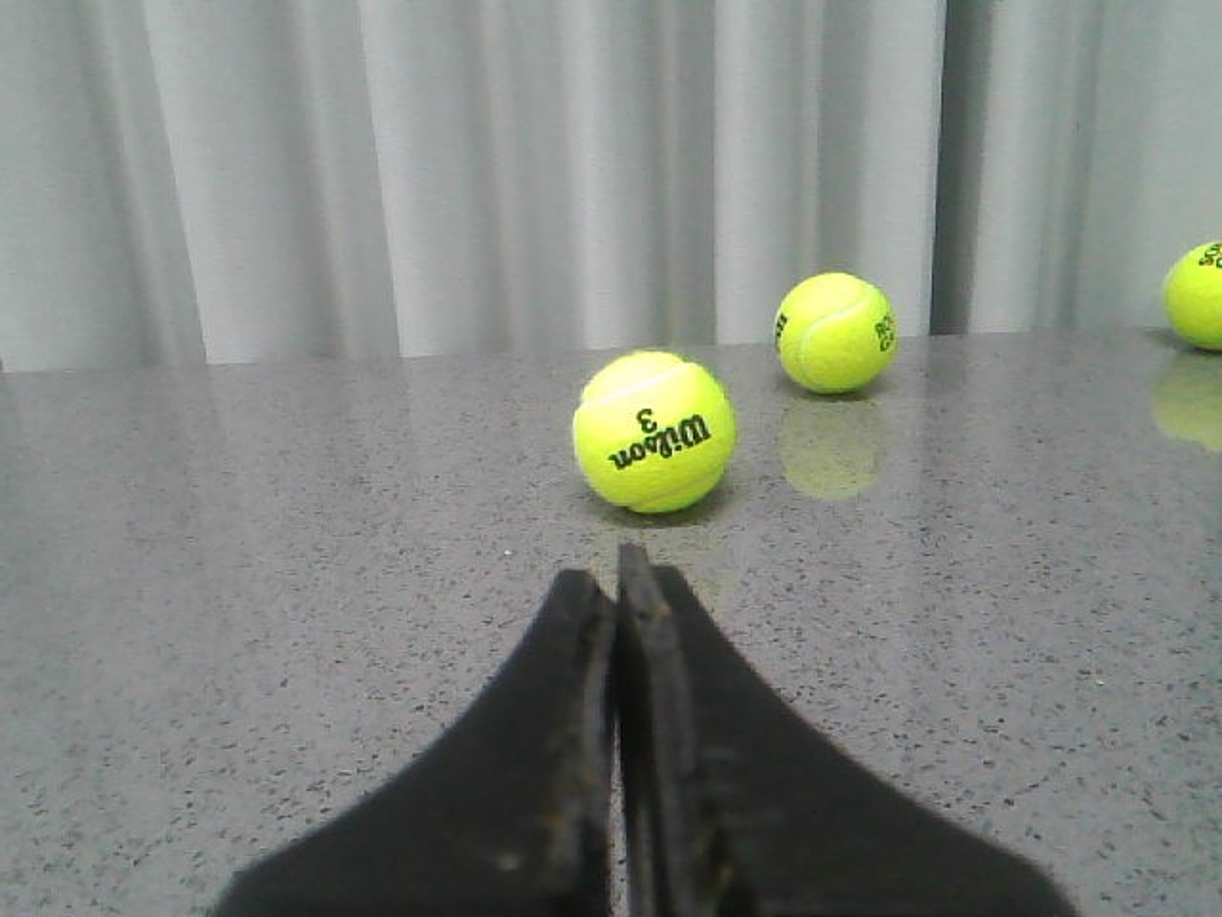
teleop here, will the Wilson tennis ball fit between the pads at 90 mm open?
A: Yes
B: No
A
